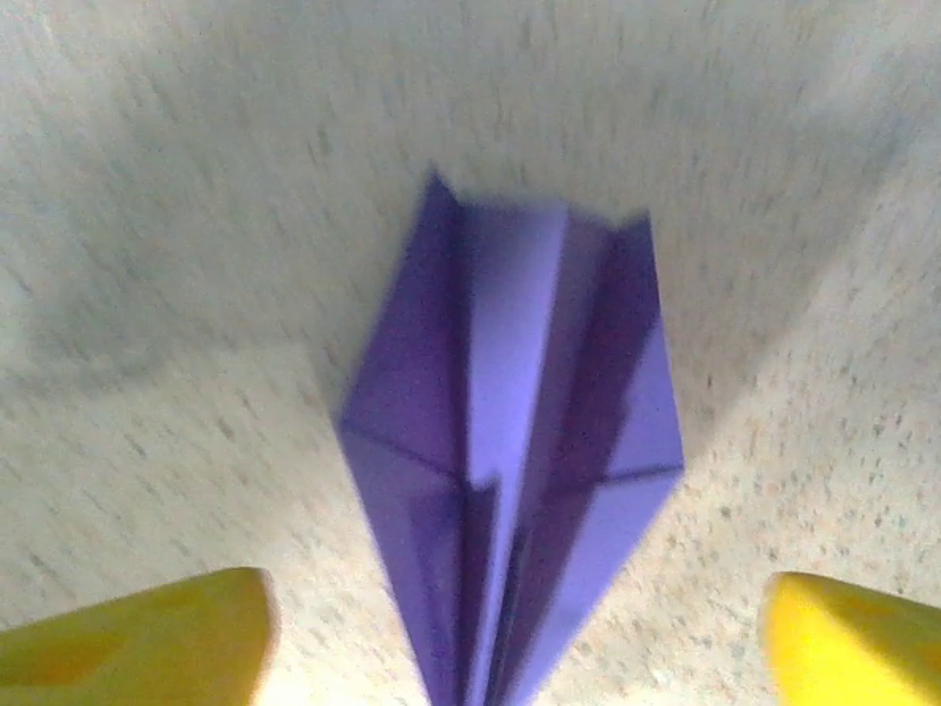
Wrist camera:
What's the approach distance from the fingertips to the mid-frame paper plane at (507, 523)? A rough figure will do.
0.08 metres
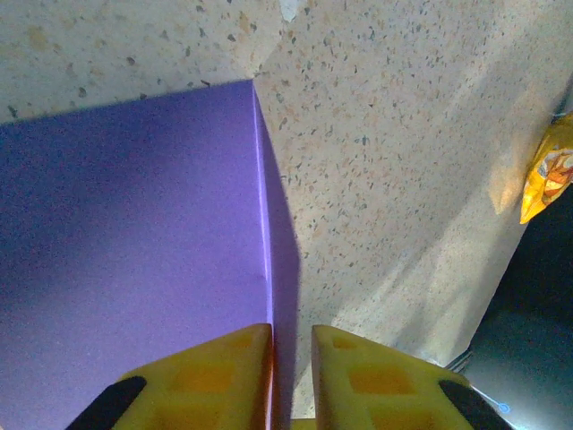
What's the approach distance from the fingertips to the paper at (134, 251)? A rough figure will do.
0.02 metres
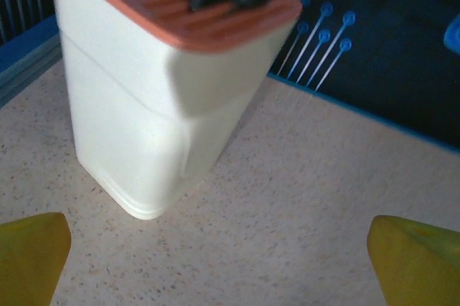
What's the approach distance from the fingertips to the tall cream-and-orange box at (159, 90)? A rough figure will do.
0.09 metres
